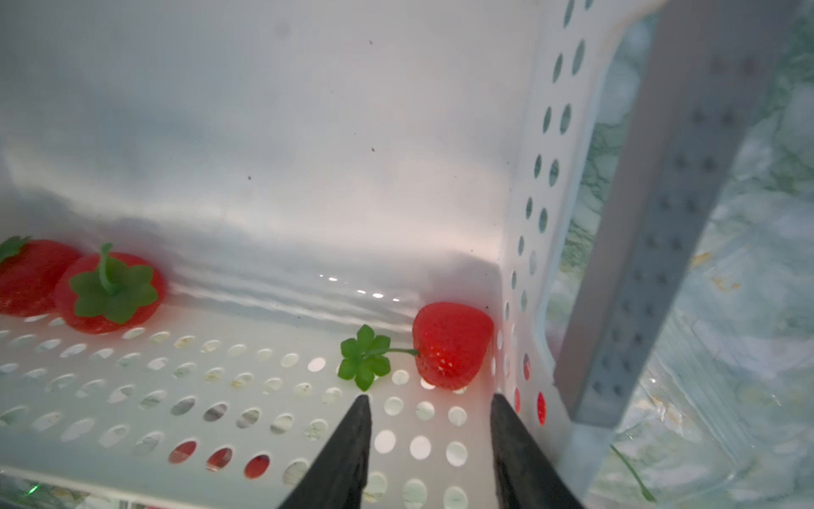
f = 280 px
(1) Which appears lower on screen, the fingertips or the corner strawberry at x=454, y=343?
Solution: The fingertips
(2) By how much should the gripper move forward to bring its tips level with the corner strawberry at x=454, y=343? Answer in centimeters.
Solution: ~4.1 cm
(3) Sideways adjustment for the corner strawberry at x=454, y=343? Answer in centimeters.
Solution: Right 1.7 cm
